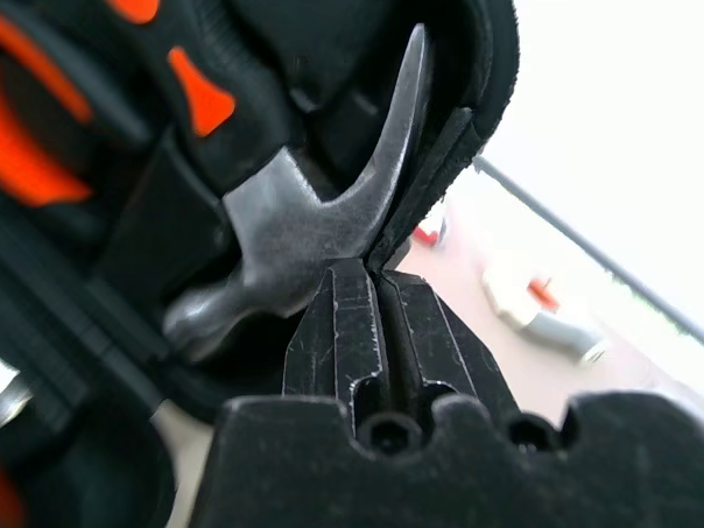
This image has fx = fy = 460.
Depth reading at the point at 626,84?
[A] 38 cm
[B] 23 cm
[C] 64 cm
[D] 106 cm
[C] 64 cm
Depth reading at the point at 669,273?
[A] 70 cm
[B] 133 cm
[A] 70 cm
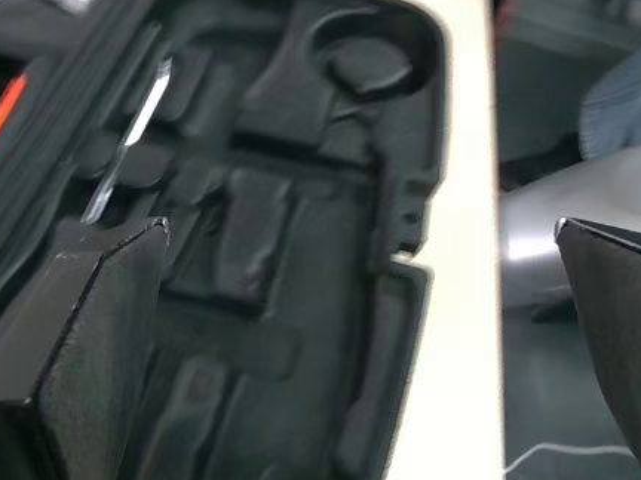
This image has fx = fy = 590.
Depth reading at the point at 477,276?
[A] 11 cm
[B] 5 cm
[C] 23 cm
[C] 23 cm
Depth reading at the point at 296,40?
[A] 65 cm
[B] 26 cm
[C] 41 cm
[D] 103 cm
[B] 26 cm
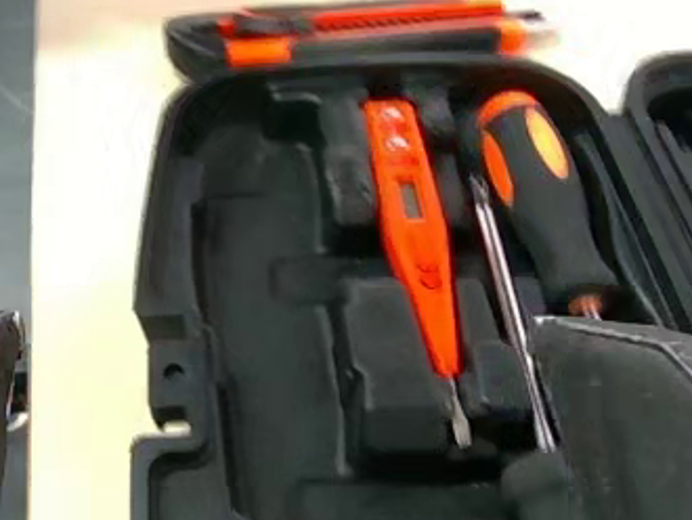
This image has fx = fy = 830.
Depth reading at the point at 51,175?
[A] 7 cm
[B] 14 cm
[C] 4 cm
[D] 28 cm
[D] 28 cm
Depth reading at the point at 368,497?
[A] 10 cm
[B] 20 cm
[B] 20 cm
